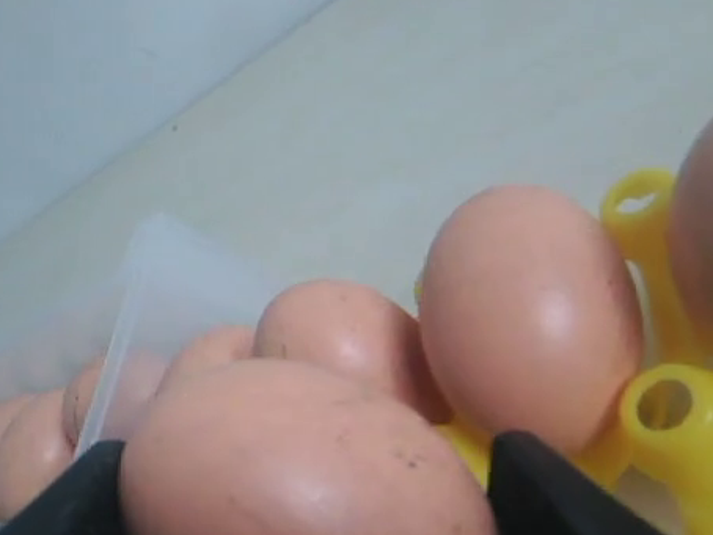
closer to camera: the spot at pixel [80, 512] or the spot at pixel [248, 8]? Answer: spot at pixel [80, 512]
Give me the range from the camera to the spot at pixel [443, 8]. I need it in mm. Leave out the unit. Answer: 337
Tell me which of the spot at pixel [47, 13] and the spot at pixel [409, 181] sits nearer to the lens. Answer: spot at pixel [409, 181]
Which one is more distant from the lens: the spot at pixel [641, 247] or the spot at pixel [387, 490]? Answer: spot at pixel [641, 247]
